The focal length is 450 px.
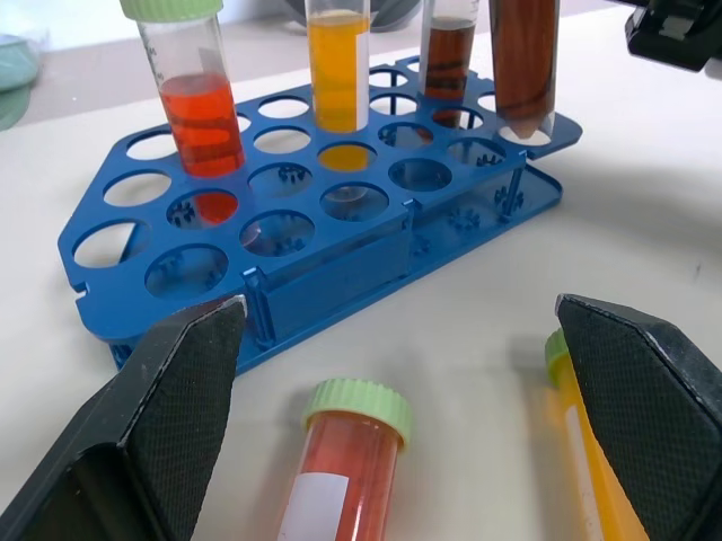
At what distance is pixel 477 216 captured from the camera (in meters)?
0.245

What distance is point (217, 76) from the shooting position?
177 millimetres

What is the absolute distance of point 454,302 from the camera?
8.17 inches

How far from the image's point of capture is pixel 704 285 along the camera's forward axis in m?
0.207

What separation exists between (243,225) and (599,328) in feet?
0.437

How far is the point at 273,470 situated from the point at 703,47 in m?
0.207

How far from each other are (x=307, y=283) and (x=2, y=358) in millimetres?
138

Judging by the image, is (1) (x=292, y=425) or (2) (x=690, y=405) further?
(1) (x=292, y=425)

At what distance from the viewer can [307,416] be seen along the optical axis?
0.143m

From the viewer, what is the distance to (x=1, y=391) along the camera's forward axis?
6.98 inches

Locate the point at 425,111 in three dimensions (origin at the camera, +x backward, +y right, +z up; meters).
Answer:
(-0.250, 0.035, 0.090)

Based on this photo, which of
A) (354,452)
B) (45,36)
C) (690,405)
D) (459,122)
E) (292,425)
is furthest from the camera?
(45,36)

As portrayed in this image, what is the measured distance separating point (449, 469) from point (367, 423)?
0.040 metres

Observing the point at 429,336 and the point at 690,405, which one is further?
the point at 429,336

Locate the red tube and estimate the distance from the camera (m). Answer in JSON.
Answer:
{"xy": [340, 475], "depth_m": 0.123}

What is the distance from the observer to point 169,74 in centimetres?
17.0

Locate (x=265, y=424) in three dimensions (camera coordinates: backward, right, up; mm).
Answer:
(-164, -36, -56)

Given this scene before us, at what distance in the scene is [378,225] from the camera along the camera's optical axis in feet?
0.578
